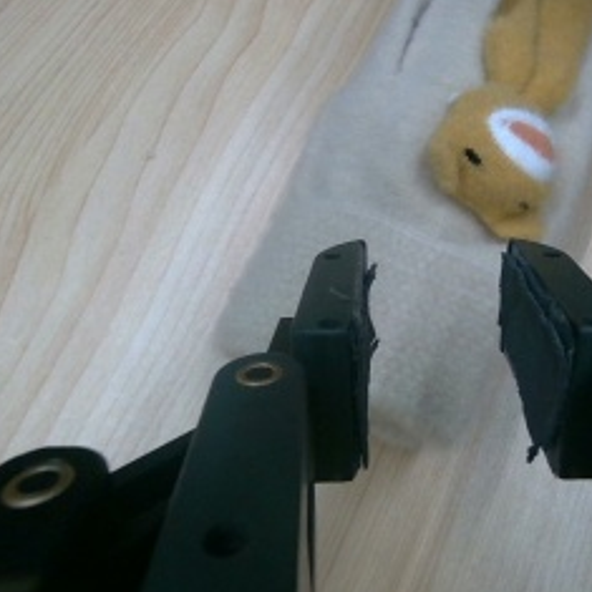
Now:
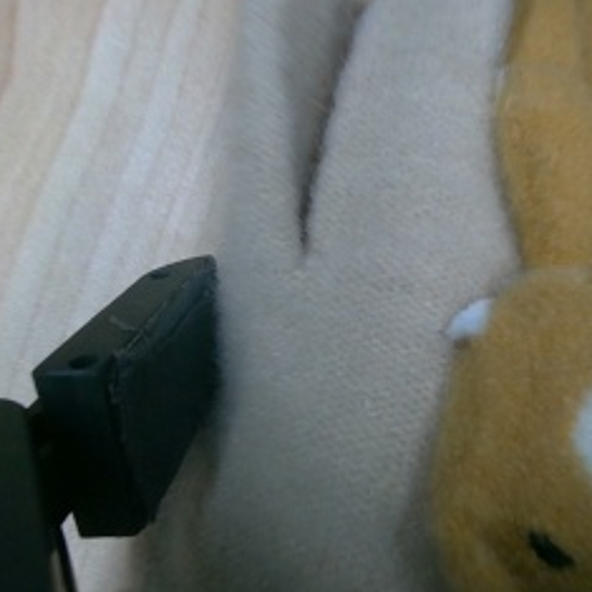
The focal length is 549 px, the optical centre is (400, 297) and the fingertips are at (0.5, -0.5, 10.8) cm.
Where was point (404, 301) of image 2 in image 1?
[434, 88]
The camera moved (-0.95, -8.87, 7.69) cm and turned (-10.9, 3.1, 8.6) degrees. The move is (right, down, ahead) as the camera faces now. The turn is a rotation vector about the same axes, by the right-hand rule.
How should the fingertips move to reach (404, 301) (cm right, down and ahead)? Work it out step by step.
Match in image 1: (434, 88)
Lens distortion: small
Corrected for the turn = (434, 88) rotated by (10.9, -3.1, -8.6) degrees = (363, -43)
Shift in y = -43 - 301 = -344 px
Pixels from centre = -43 - 297 = -340 px
Depth = (focal length × move down - pixels from centre × move ahead) / shift = (549 × (-8.87) - (-340) × 7.69) / (-344) = (-4869.63 - (-2614.6)) / (-344) = -2255.03 / (-344) = 6.6 cm
Right of the camera = (x - centre x) × depth / focal length = (404 - 400) × 6.6 / 549 = 0.0 cm
Down from the camera = (y - centre y) × depth / focal length = (301 - 297) × 6.6 / 549 = 0.0 cm
From the fingertips = (right, down, depth) - fingertips = (0.0, 0.0, 6.6) - (0.5, -0.5, 10.8) = (-0.5, 0.5, -4.2) cm
Between the fingers? maybe
